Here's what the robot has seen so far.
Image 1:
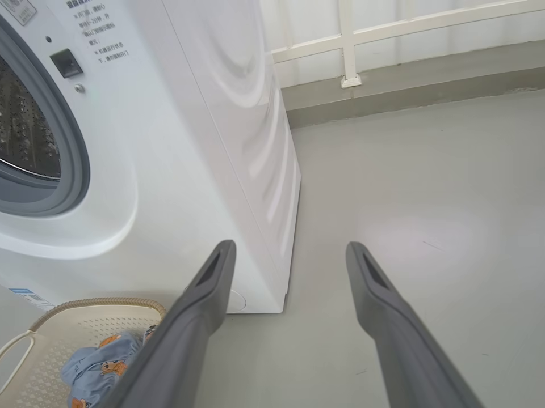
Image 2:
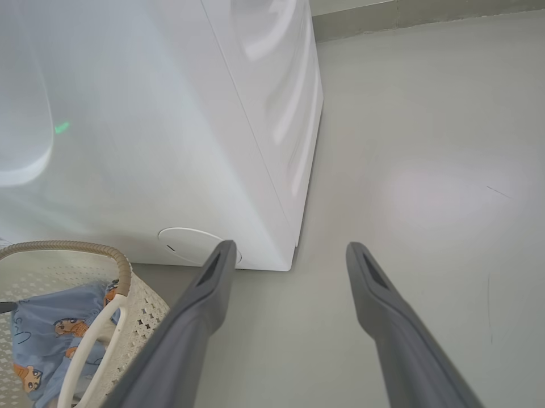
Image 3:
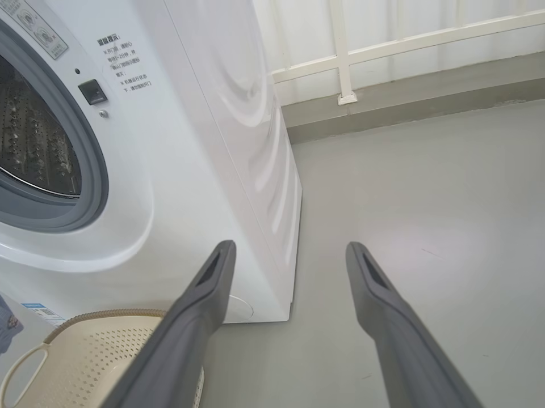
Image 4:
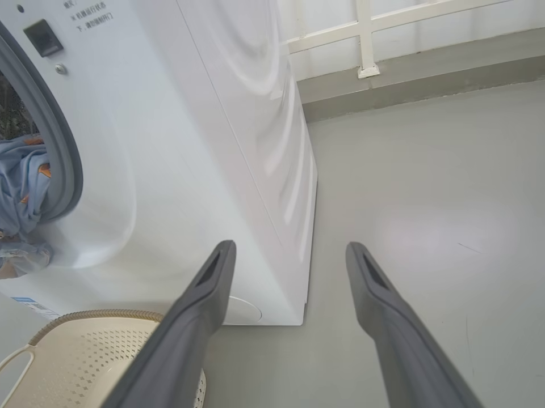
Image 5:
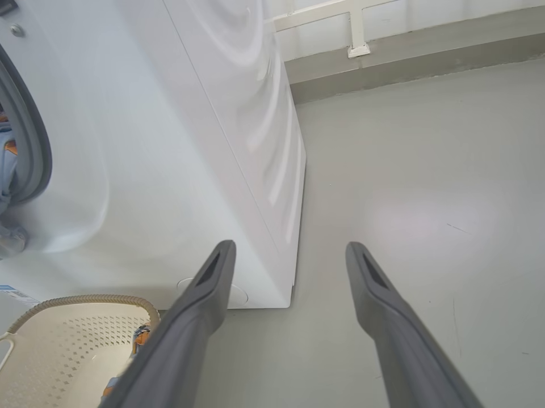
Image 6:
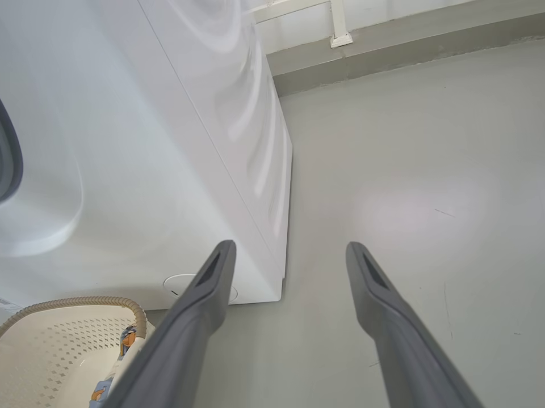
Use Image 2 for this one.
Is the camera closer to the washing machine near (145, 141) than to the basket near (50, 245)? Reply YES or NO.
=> YES
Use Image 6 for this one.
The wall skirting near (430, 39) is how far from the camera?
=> About 0.798 m
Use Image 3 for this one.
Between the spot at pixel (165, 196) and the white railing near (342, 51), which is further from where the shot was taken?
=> The white railing near (342, 51)
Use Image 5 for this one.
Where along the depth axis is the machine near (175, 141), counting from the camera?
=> About 0.233 m
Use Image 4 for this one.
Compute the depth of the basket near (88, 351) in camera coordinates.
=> About 0.496 m
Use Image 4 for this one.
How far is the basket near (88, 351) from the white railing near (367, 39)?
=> About 1.079 m
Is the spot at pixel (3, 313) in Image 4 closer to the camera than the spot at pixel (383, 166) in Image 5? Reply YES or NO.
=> NO
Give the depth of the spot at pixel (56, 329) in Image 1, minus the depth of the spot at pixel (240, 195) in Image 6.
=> 0.167 m
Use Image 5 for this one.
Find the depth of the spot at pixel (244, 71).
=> About 0.328 m
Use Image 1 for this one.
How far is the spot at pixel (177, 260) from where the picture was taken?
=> About 0.420 m
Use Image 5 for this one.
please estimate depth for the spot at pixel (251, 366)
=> About 0.414 m
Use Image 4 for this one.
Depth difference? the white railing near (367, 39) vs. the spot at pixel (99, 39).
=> About 0.704 m
